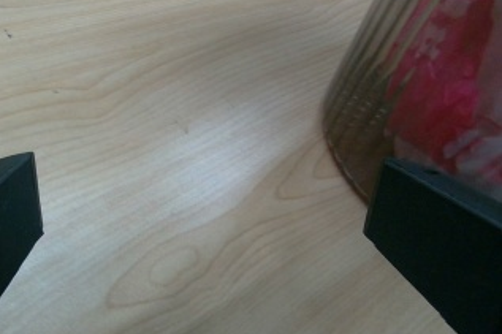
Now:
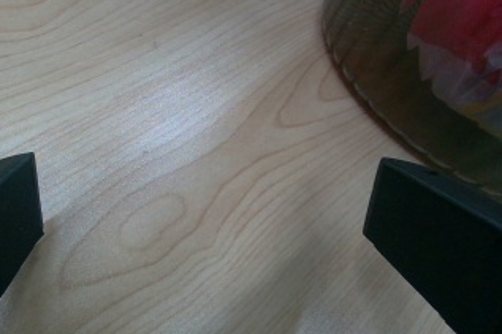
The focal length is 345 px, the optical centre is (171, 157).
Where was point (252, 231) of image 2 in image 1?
[247, 279]
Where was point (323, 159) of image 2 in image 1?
[311, 226]
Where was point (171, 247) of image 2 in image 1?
[186, 286]
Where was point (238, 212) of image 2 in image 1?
[238, 264]
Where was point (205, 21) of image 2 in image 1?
[226, 110]
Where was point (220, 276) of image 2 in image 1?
[220, 310]
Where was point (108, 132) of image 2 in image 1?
[147, 197]
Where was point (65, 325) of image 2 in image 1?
[109, 333]
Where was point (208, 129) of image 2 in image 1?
[221, 198]
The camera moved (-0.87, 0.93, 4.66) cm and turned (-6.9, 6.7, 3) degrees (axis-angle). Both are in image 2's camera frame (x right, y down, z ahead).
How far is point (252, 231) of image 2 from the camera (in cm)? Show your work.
In image 1: (247, 279)
Lens distortion: small
Corrected for the turn = (247, 279) rotated by (6.9, -6.7, -3) degrees = (209, 229)
Shift in x = 209 - 252 = -43 px
Pixels from centre = 209 - 171 = 38 px
Depth = (focal length * move right - pixels from centre * move ahead) / shift = (345 * (-0.87) - 38 * 4.66) / (-43) = (-300.15 - 177.08) / (-43) = -477.23 / (-43) = 11.1 cm
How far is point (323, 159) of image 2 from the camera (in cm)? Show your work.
In image 1: (311, 226)
Lens distortion: small
Corrected for the turn = (311, 226) rotated by (6.9, -6.7, -3) degrees = (266, 176)
Shift in x = 266 - 323 = -57 px
Pixels from centre = 266 - 171 = 95 px
Depth = (focal length * move right - pixels from centre * move ahead) / shift = (345 * (-0.87) - 95 * 4.66) / (-57) = (-300.15 - 442.7) / (-57) = -742.85 / (-57) = 13.0 cm
